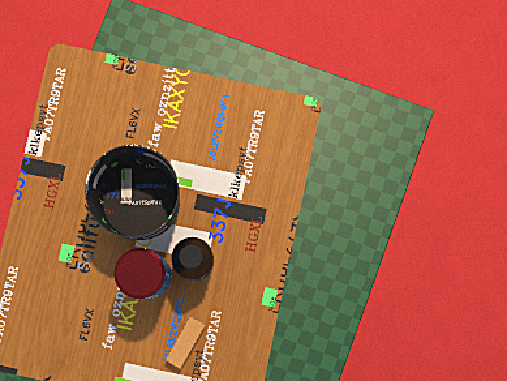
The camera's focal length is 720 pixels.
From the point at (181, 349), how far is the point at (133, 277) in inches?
6.0
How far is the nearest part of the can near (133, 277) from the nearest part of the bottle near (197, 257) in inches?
0.3
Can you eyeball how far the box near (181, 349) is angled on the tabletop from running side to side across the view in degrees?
61
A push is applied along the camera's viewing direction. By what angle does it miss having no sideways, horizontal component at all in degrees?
9
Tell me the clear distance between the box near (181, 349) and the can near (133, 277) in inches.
2.0
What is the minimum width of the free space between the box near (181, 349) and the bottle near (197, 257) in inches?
2.0
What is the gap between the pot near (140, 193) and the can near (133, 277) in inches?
0.5
